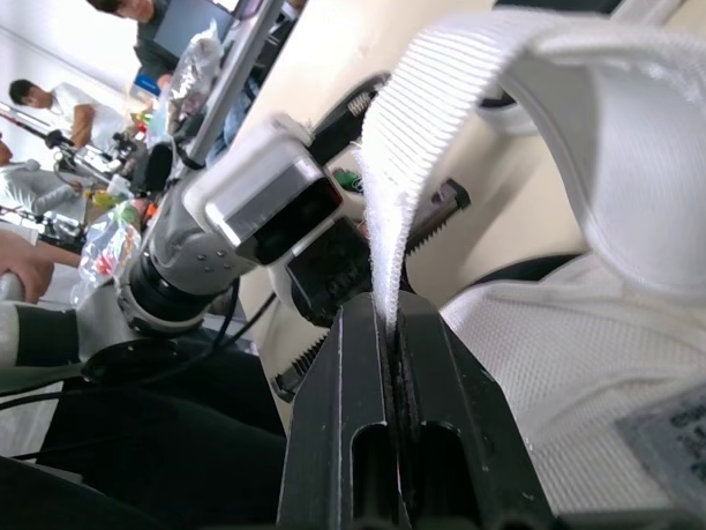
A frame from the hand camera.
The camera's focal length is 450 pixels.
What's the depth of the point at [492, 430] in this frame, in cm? 6.1 centimeters
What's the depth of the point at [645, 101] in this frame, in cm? 9.1 centimeters
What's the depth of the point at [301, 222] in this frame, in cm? 16.3 centimeters
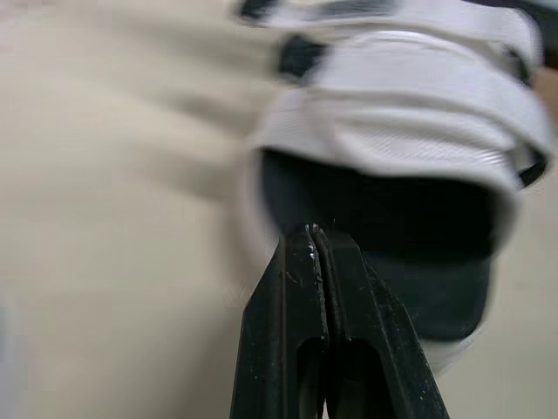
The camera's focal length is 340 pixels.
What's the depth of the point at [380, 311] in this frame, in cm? 6.0 centimeters
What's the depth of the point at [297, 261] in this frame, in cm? 6.9 centimeters
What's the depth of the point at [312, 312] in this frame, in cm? 6.0 centimeters
